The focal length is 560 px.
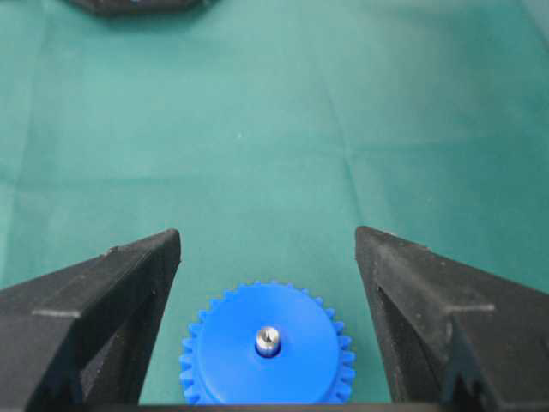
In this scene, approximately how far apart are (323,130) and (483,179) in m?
0.120

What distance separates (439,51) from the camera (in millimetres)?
472

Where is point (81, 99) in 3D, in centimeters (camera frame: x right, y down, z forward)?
(-15.0, -9.1, 44.3)

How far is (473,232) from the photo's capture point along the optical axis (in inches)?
14.58

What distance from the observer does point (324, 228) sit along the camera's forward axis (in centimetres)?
37.2

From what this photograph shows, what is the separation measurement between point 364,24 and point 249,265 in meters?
0.263

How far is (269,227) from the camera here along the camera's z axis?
37.2 cm

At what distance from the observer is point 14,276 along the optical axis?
13.82 inches

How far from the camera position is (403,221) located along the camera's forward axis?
375 millimetres

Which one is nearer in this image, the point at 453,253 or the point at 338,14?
the point at 453,253

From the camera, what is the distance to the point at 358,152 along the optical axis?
411mm

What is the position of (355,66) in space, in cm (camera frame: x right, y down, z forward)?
(7.0, -12.2, 46.2)

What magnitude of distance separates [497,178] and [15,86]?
380 millimetres

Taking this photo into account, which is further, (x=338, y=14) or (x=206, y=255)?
(x=338, y=14)

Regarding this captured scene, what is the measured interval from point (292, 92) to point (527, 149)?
182mm

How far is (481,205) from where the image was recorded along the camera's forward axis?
383mm
